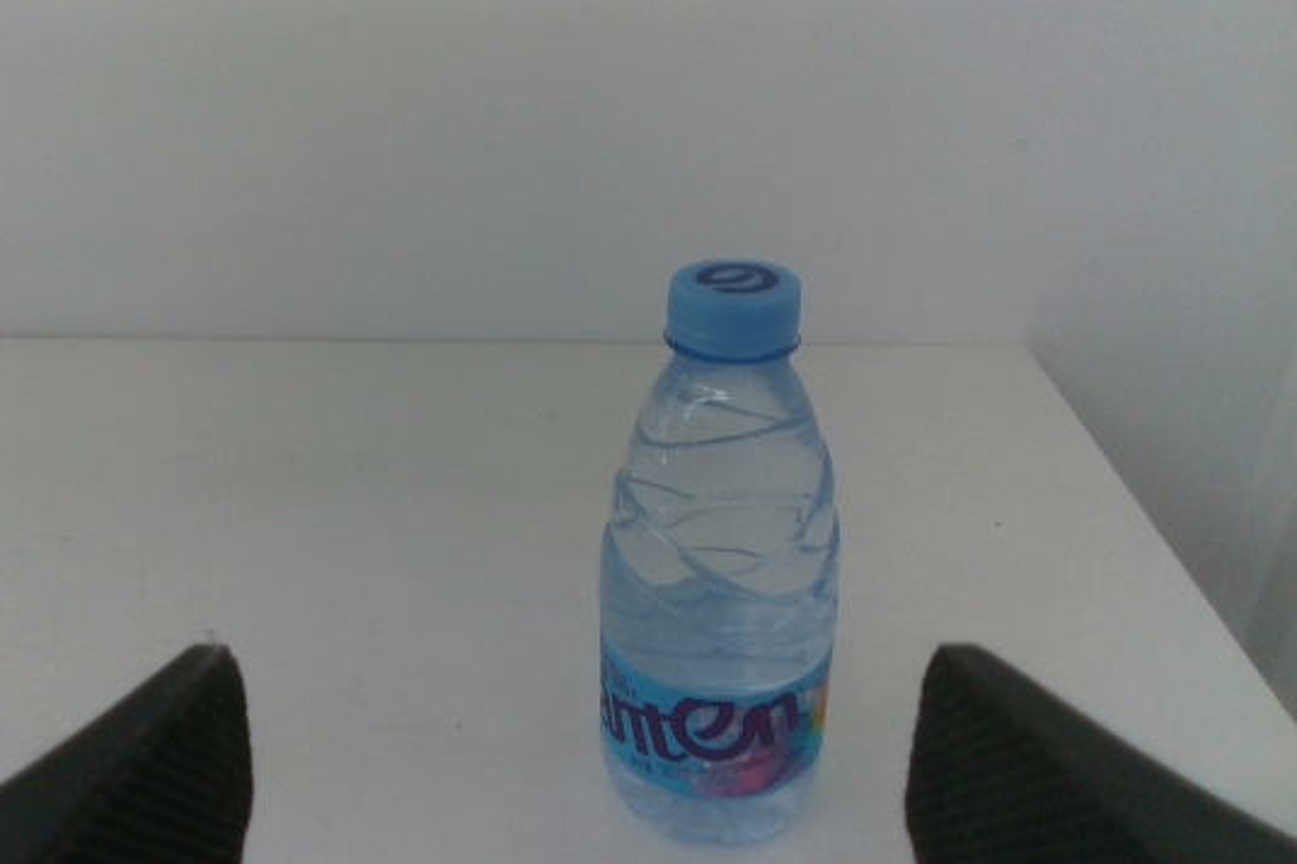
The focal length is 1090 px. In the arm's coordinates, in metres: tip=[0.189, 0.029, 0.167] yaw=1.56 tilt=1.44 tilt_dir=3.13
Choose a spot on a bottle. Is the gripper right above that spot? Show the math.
Bottle: pixel (719, 567)
Spot straight below the gripper: below the image
Gap right in the image ≈ 0.041 m
Gap up in the image ≈ 0.129 m
Image right, in the arm's axes = (cos(yaw), sin(yaw)) = (cos(1.56), sin(1.56)) = (0.011, 1.000)
Image up, in the arm's axes = (-sin(yaw), cos(yaw)) = (-1.000, 0.011)
Move = gap right × image right + gap up × image up = 0.041 × (0.011, 1.000) + 0.129 × (-1.000, 0.011) = (-0.129, 0.042) m
Target = tip + move = (0.189, 0.029) + (-0.129, 0.042) = (0.060, 0.071) m
Length of the move = √((-0.129)² + 0.042²) = 0.136 m
Lined up (within 0.02 m)? 0.136 ≥ 0.02, so no
